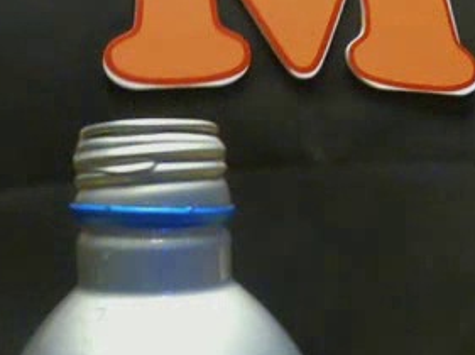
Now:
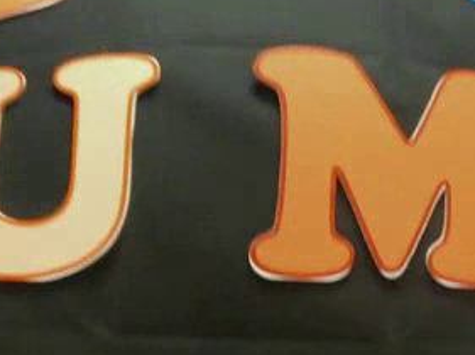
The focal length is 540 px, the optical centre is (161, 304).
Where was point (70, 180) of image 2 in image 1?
out of view
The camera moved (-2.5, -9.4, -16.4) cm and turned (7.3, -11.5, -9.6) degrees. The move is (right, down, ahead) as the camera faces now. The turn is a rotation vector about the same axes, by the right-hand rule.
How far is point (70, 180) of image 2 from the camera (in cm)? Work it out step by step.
Same point in image 1: out of view, so can't triangulate
Depth ≈ 54.6 cm
